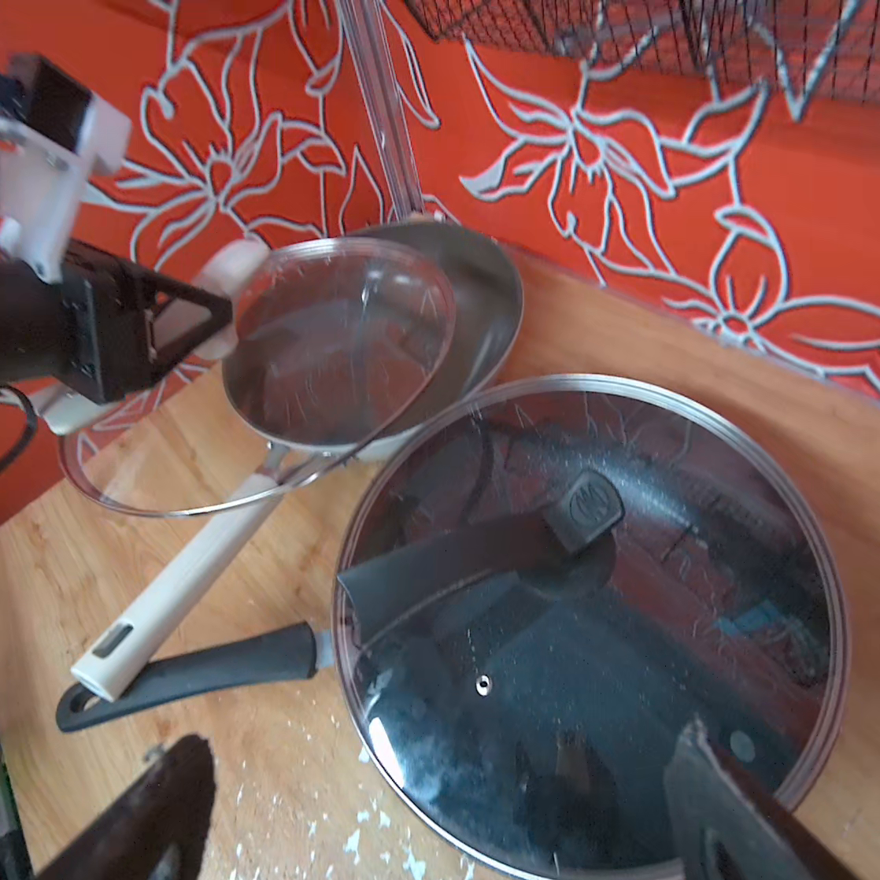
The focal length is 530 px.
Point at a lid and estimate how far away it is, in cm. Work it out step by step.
Location: (530, 686)
Opposite edges: (379, 765), (797, 492)
Span in pixels = √((797 - 379)² + (765 - 492)²) = 499 px
Real span ≈ 29.8 cm
Depth = focal length × real span / span in pixels = 530 × 29.8 / 499 = 31.7 cm
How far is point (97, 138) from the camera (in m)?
0.275
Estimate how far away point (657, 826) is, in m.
0.259
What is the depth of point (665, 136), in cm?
48.1
